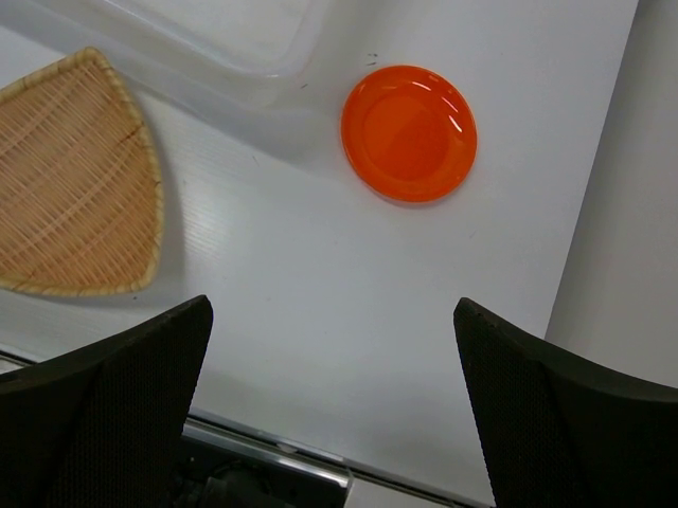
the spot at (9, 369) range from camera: 357 millimeters
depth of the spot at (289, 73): 435 millimeters
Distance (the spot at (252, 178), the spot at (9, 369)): 272 millimeters
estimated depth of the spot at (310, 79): 438 millimeters
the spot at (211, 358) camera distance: 395 millimeters
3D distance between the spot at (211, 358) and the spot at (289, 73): 299 millimeters
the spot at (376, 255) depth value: 434 millimeters
